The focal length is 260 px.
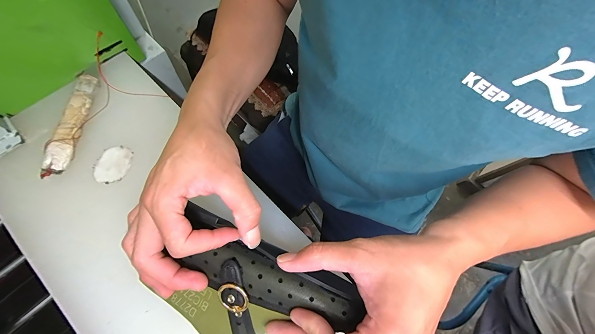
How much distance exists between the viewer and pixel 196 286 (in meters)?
0.223

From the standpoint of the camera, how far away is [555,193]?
10.42 inches

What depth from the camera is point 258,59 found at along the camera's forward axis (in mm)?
320

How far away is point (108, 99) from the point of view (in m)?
0.352

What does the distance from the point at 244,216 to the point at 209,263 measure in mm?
60

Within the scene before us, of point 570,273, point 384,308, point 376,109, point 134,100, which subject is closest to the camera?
point 384,308

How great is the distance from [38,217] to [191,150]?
0.241 metres

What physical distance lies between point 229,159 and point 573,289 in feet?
1.847

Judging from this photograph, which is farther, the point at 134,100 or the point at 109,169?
the point at 134,100

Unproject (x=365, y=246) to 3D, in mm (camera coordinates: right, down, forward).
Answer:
(53, 63, 202)

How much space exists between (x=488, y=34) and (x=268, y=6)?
0.262 metres

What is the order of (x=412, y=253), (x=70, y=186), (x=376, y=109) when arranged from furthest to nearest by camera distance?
(x=70, y=186) → (x=376, y=109) → (x=412, y=253)

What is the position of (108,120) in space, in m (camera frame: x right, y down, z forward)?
(-0.256, -0.063, 0.348)

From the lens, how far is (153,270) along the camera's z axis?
0.714ft

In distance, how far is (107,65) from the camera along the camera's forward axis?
38.2 centimetres

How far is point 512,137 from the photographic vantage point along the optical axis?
0.207 meters

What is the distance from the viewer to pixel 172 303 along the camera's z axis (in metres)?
0.247

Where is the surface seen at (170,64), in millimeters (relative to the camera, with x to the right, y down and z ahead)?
(-229, -184, 460)

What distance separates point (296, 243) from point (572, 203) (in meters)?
0.292

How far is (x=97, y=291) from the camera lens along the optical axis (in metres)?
0.280

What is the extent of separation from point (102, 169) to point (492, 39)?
41.1cm

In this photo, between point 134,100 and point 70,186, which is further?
point 134,100
